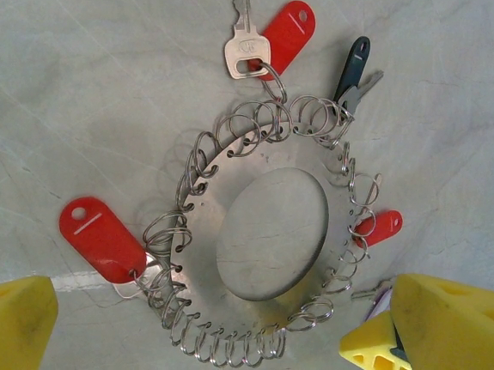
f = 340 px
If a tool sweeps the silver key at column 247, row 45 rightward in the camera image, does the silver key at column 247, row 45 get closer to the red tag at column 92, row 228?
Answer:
no
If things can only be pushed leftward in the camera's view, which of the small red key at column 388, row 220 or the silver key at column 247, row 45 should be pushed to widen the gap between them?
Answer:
the silver key
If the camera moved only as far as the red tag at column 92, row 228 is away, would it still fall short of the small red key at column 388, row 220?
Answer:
yes
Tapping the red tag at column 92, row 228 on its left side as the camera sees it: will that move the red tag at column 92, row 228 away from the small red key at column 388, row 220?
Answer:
no
